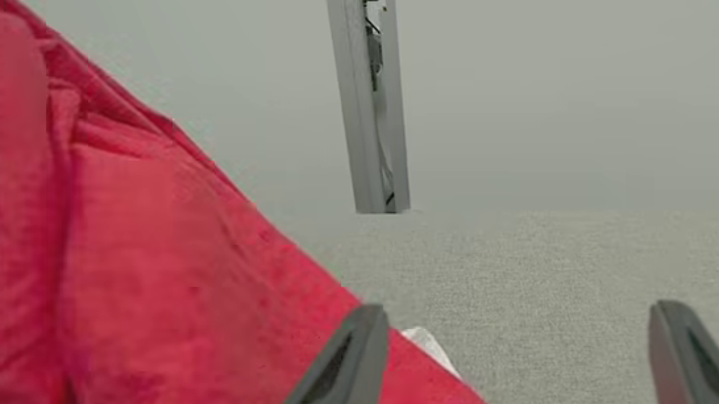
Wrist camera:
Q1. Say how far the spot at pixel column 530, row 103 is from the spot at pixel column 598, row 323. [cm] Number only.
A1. 42.1

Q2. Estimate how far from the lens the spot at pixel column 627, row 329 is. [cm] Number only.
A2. 31.1

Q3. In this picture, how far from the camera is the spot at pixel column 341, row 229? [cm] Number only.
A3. 45.8

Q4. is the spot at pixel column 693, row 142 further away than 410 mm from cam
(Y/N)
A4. Y

